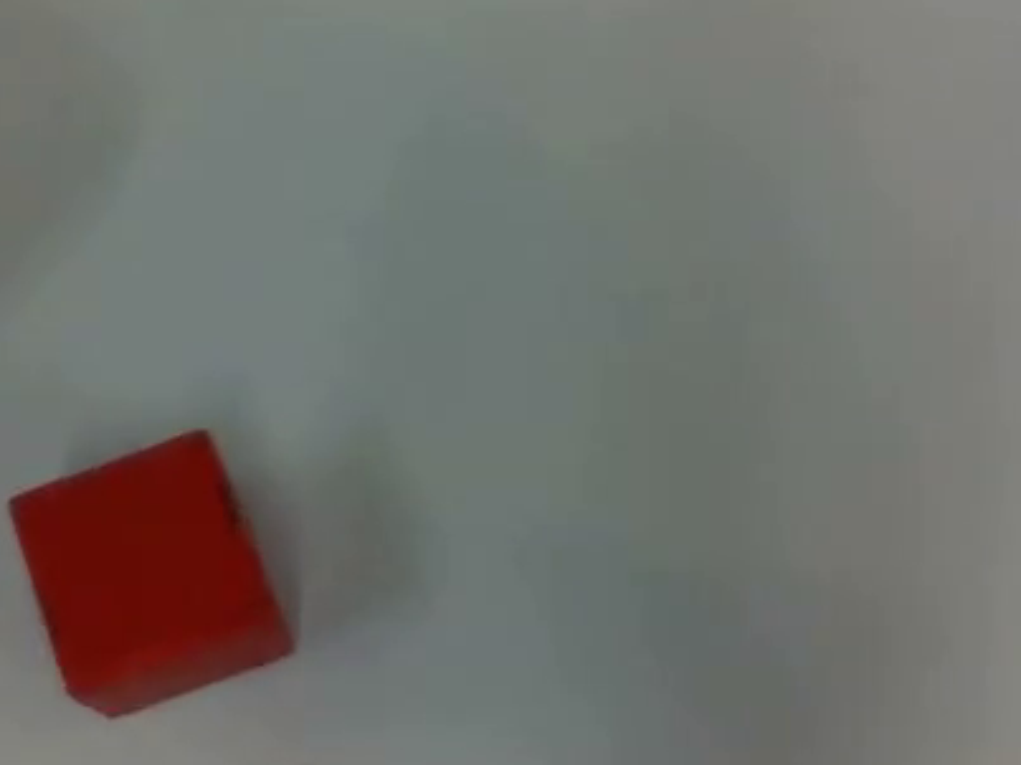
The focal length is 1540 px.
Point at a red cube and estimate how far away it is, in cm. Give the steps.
Location: (158, 601)
Endpoints: (45, 613), (252, 539)
Span in pixels = √((252 − 45)² + (613 − 539)²) = 220 px
Actual span ≈ 4.8 cm
Distance from the camera = focal length × actual span / span in pixels = 1540 × 4.8 / 220 = 33.6 cm
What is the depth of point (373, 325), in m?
0.412
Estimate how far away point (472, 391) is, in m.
0.405
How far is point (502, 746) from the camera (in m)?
0.378
